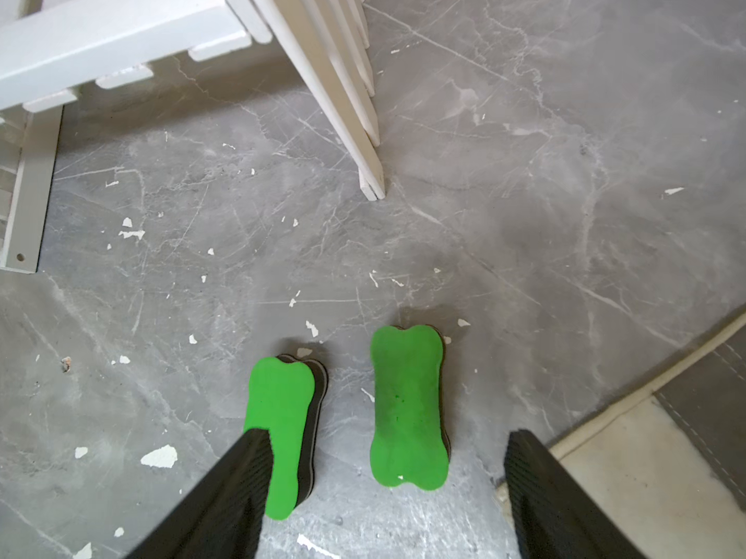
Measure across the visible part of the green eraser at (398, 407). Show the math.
Physical size ≈ 3.3 cm
Edge pixels: (375, 407), (440, 407)
Size in the image = 440 - 375 = 65 px
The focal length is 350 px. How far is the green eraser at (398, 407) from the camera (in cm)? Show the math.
Distance = focal length * physical size / size in the image = 350 * 3.3 / 65 = 17.8 cm
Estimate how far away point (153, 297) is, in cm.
25.0
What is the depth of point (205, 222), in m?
0.255
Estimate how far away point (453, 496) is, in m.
0.181
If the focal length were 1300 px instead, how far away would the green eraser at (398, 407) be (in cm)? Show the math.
Distance = focal length * physical size / size in the image = 1300 * 3.3 / 65 = 66.0 cm
